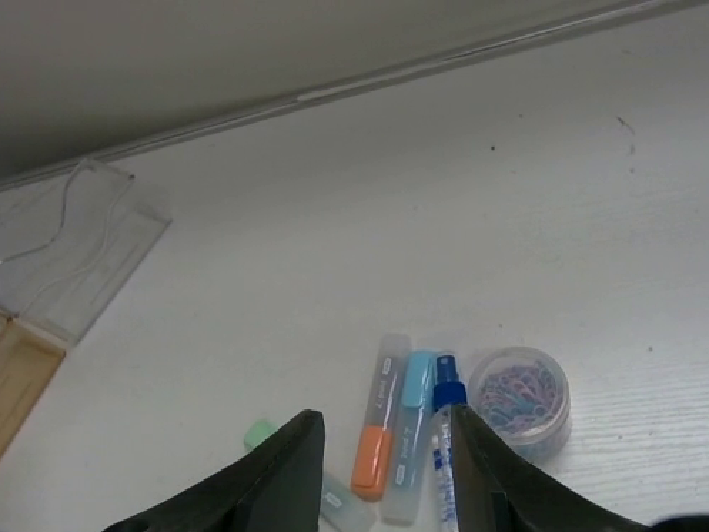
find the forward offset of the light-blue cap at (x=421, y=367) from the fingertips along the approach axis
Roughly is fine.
The approach-axis offset between the TCP and the light-blue cap at (x=421, y=367) is 16 cm.
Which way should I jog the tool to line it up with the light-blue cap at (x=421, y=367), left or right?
With respect to the fingers, the light-blue cap at (x=421, y=367) is located on the right.
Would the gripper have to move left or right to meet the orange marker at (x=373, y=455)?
To grasp the orange marker at (x=373, y=455), the jaws have to slide left.
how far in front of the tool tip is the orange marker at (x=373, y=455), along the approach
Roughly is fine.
Looking down the gripper's axis, the fingertips are behind the orange marker at (x=373, y=455) by 10 cm.
